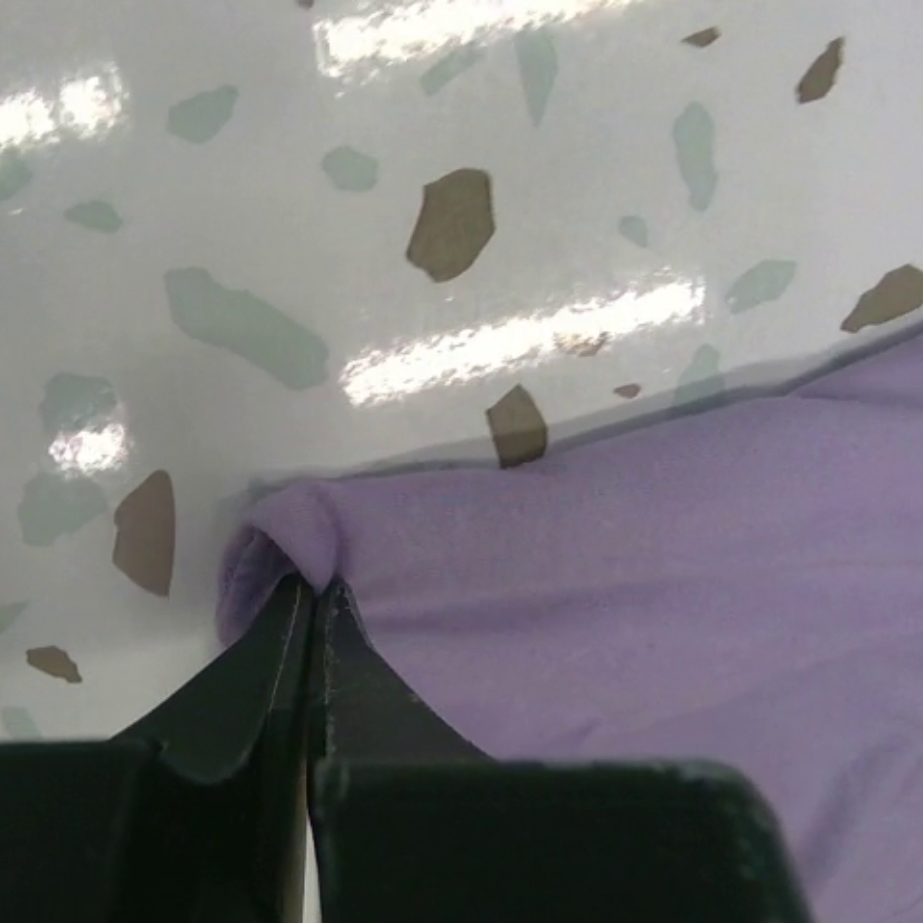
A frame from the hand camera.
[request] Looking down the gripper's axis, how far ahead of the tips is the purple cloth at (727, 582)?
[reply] 0.8cm
